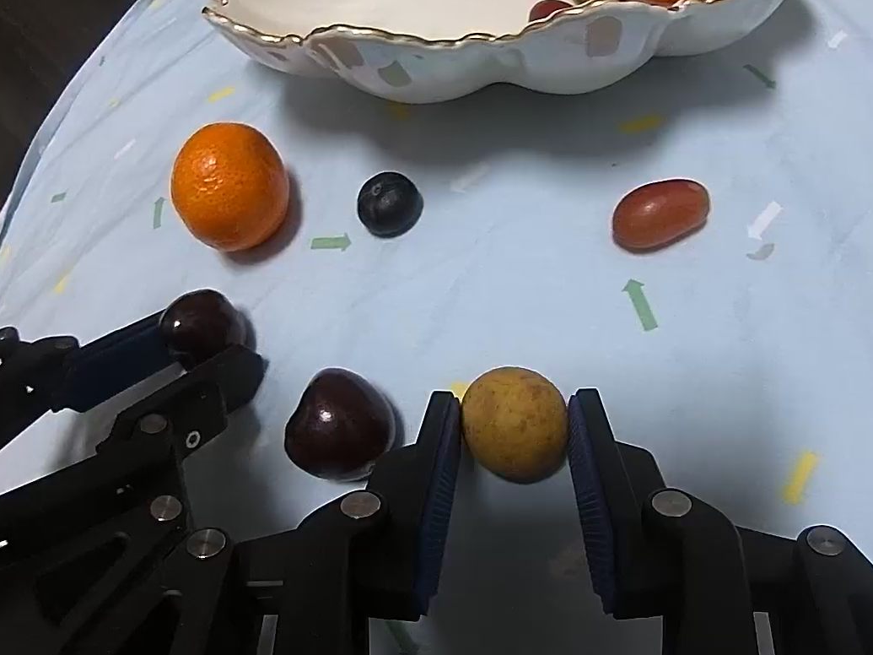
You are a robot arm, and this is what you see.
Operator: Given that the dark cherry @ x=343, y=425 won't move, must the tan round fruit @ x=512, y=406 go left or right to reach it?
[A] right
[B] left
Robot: [B] left
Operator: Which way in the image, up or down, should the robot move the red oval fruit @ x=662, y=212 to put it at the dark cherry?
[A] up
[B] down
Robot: [B] down
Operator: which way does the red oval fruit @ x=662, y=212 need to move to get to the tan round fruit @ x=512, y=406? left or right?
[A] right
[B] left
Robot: [B] left
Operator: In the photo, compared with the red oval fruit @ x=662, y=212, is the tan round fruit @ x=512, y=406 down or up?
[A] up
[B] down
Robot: [B] down
